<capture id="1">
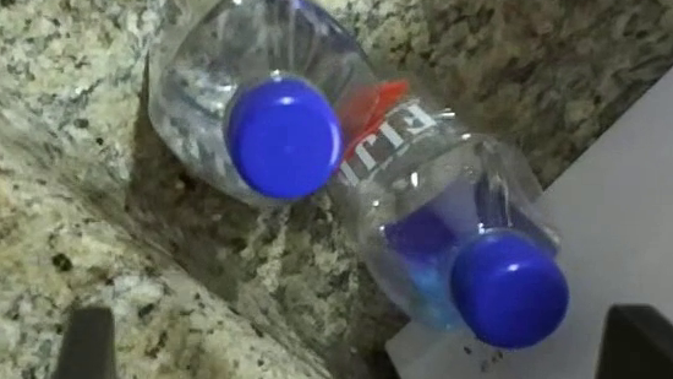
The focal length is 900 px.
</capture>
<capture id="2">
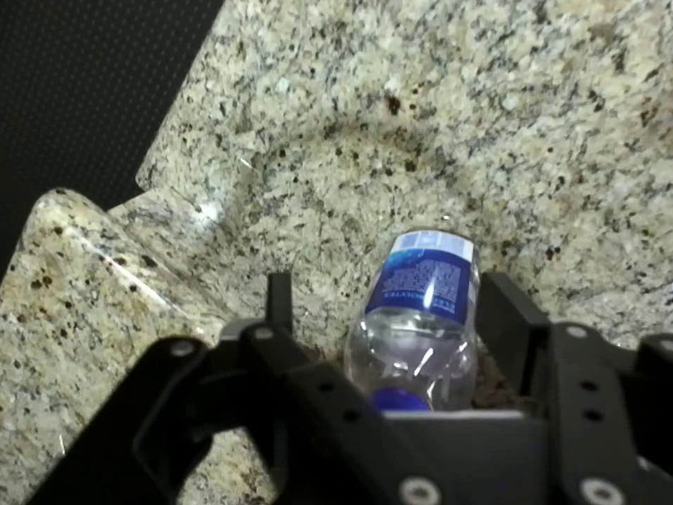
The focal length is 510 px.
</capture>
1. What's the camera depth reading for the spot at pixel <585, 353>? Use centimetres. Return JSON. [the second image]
{"answer_cm": 11.9}
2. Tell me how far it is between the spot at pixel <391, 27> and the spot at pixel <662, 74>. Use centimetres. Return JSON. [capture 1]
{"answer_cm": 13.2}
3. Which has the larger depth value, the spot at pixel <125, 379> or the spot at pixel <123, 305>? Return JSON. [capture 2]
{"answer": "spot at pixel <123, 305>"}
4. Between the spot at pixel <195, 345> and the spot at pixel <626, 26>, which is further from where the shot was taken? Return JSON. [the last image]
{"answer": "spot at pixel <626, 26>"}
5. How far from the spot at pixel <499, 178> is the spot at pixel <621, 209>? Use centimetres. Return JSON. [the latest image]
{"answer_cm": 7.2}
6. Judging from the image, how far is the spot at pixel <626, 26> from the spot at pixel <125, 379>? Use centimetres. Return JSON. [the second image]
{"answer_cm": 30.9}
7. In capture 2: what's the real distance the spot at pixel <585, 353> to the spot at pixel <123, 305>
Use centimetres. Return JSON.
{"answer_cm": 26.2}
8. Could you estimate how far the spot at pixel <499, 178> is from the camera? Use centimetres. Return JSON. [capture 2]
{"answer_cm": 33.4}
